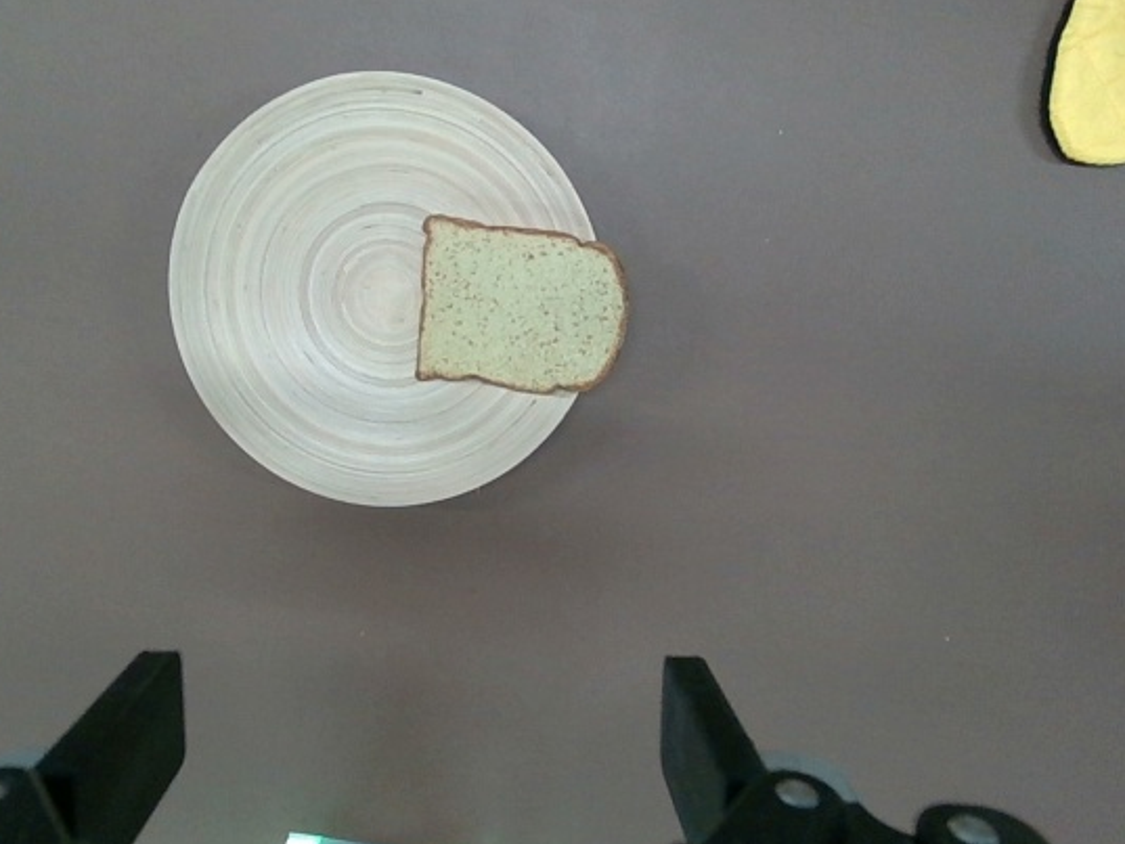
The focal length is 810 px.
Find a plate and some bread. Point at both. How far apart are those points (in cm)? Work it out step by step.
Plate: at (296, 235), depth ≈ 57.5 cm
Bread: at (524, 313), depth ≈ 54.8 cm
Offset across the image ≈ 17.0 cm
Depth offset = 57.5 − 54.8 = 2.7 cm
Distance = √(offset across the image² + depth offset²) = √(17.0² + 2.7²) = 17.2 cm
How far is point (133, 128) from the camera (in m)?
0.578
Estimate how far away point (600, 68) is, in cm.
56.1
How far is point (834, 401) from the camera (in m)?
0.596
